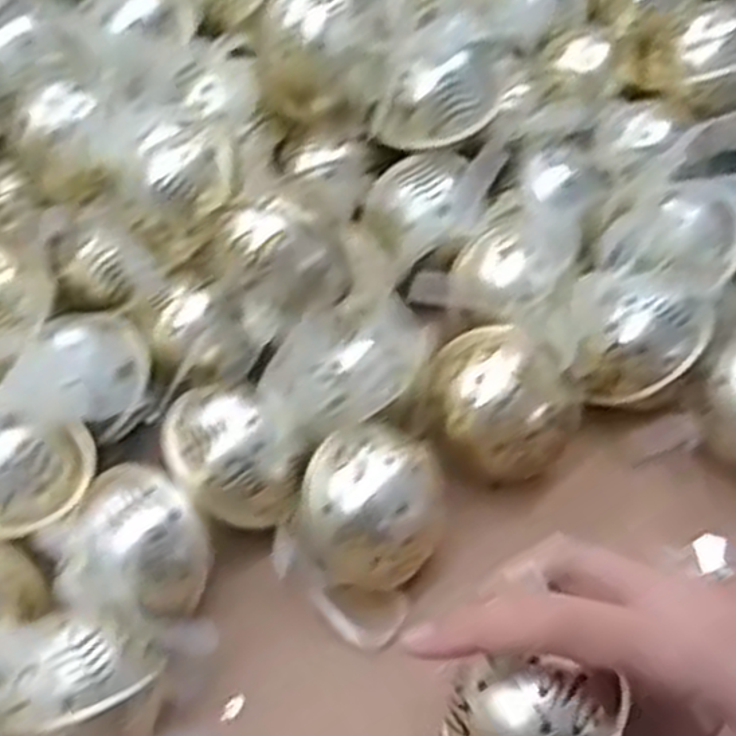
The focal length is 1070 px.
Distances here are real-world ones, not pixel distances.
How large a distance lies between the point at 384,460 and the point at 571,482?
100 mm

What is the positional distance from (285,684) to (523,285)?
0.188 meters

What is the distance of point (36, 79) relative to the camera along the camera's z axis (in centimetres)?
47.3

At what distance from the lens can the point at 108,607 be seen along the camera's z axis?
1.158ft

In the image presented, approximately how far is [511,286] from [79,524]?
0.201m

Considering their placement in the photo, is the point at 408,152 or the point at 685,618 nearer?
the point at 685,618

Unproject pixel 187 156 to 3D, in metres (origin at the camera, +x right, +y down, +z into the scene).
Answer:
(-0.072, -0.081, 0.430)

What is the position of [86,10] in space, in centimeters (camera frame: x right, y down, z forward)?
(-12.3, -15.3, 48.4)

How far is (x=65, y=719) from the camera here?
322mm

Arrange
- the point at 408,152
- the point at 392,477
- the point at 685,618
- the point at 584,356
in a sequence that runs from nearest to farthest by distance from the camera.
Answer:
the point at 685,618, the point at 392,477, the point at 584,356, the point at 408,152

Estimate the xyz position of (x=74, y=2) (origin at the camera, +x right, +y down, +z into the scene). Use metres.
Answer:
(-0.131, -0.160, 0.494)

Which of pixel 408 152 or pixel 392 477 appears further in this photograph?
pixel 408 152

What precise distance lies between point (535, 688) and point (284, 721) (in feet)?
0.350

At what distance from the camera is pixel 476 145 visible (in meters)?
0.504

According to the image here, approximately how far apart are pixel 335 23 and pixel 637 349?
0.608ft

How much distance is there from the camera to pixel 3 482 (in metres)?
0.369

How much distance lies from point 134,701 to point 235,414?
0.116 metres

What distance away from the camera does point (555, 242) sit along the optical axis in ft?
1.541

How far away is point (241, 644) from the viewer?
38.3 centimetres

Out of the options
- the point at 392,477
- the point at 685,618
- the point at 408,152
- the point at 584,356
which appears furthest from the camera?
the point at 408,152

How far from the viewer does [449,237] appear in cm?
47.3

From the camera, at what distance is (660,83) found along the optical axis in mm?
540
